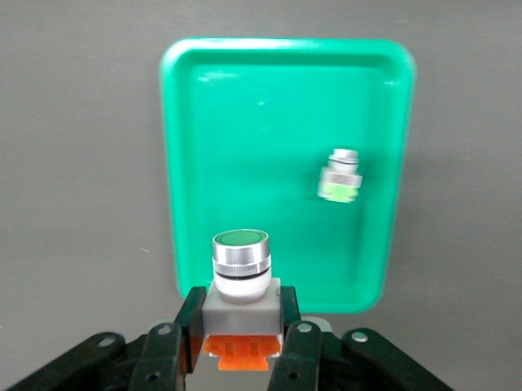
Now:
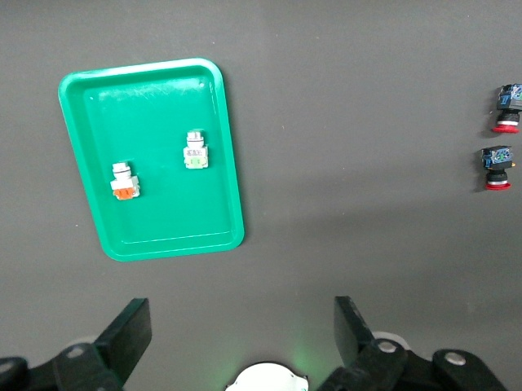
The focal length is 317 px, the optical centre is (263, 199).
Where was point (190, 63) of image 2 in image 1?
[370, 49]
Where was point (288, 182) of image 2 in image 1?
[449, 234]
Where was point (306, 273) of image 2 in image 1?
[435, 349]
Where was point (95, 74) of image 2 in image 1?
[222, 44]
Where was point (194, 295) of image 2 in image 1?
hidden
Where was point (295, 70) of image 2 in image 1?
[512, 79]
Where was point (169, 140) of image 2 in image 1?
[300, 154]
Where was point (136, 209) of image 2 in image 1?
hidden
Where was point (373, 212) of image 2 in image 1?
out of view
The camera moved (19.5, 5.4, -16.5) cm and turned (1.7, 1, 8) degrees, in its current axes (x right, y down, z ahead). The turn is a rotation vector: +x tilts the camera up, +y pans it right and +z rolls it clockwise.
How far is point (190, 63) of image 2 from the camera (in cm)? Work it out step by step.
Same point in image 1: (370, 49)
Lens distortion: small
Without the rotation = (370, 49) rotated by (-1.7, -1, -8) degrees = (342, 48)
Shift in x = 342 - 190 = 152 px
Pixels from centre = 342 - 263 = 79 px
Depth = (focal length · move right - pixels from centre · move ahead) / shift = (317 · 19.5 - 79 · (-16.5)) / 152 = (6181.5 - (-1303.5)) / 152 = 7485 / 152 = 49.2 cm
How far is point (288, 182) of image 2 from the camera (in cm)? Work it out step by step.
Same point in image 1: (449, 234)
Lens distortion: small
Without the rotation = (449, 234) rotated by (-1.7, -1, -8) degrees = (446, 217)
Shift in x = 446 - 288 = 158 px
Pixels from centre = 446 - 263 = 183 px
Depth = (focal length · move right - pixels from centre · move ahead) / shift = (317 · 19.5 - 183 · (-16.5)) / 158 = (6181.5 - (-3019.5)) / 158 = 9201 / 158 = 58.2 cm
